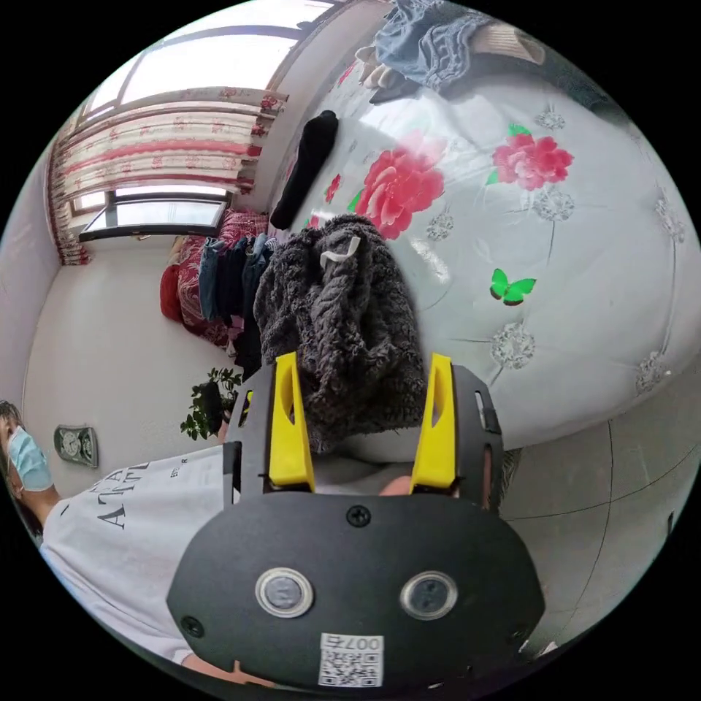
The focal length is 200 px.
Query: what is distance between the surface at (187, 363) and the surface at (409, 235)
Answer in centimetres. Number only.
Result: 167.9
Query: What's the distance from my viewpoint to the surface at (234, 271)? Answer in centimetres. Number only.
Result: 73.0
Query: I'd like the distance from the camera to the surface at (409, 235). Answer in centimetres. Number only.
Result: 21.0
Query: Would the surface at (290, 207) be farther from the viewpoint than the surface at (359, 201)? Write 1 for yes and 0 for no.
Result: 1
